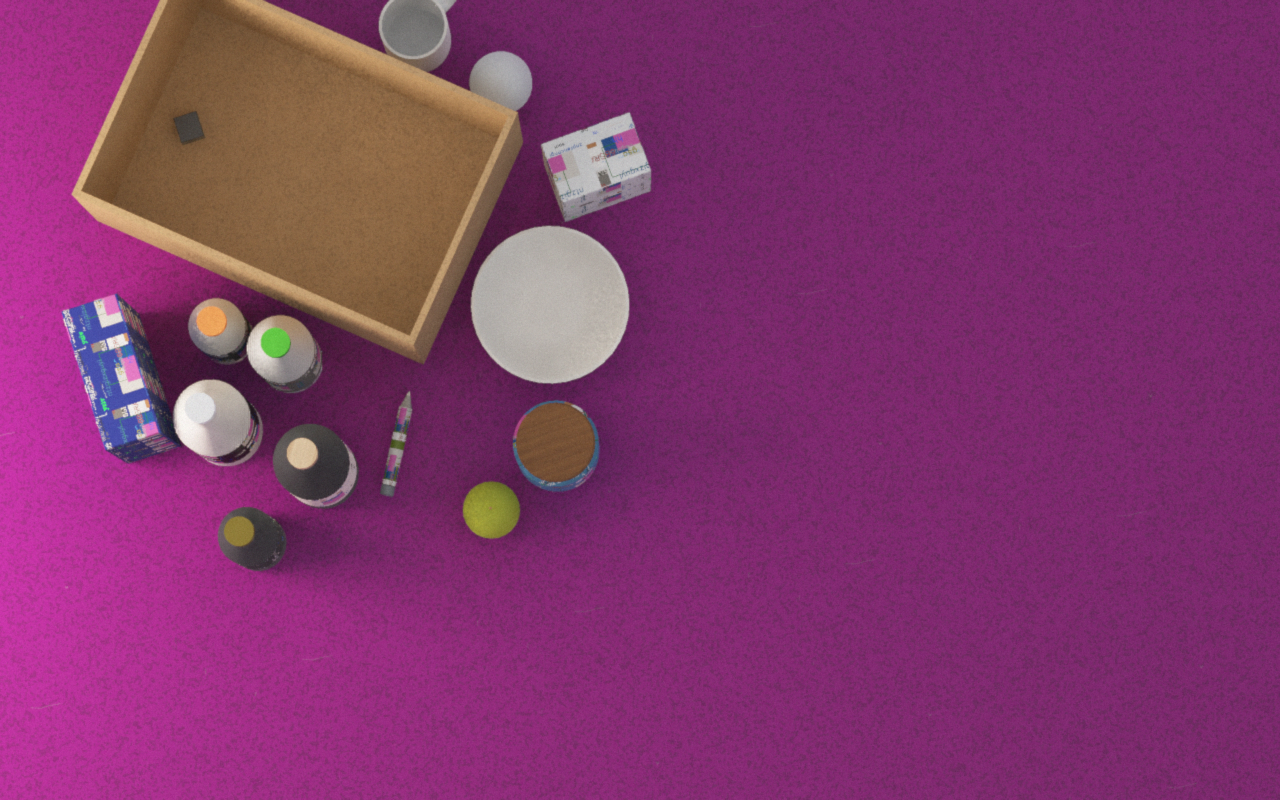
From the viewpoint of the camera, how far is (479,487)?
471.2 centimetres

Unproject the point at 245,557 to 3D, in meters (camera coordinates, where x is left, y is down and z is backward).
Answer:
(0.403, 0.161, -4.591)

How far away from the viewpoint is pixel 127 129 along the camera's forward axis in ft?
15.326

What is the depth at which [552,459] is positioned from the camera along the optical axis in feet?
15.216

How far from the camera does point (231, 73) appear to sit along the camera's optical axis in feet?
15.706

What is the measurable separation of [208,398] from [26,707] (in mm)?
479

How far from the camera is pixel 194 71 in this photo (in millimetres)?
4787

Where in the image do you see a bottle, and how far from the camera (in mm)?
[220, 331], 4589 mm

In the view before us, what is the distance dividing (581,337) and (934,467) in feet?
1.308

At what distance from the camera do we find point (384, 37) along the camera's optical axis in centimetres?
473.6

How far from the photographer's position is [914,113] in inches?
188.48

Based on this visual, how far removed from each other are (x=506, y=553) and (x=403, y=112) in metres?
0.483

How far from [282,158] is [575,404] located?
0.408 metres

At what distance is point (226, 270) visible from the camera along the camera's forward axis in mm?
4664

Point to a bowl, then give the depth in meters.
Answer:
(550, 304), 4.766 meters

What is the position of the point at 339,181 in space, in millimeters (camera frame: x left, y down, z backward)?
(320, -232, -4778)
